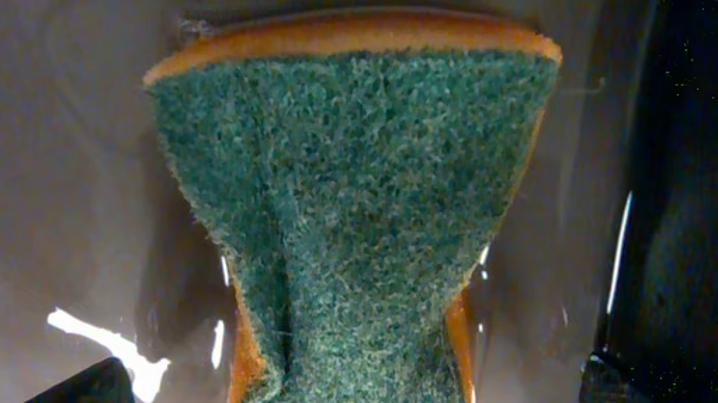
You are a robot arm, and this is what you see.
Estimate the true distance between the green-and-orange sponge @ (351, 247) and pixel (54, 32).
6.0cm
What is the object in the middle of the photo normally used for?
Scrubbing and washing dishes
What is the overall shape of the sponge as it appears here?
It is wide at the top and narrows toward the bottom, like a fan.
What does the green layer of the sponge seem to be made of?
Rough, fibrous scouring material
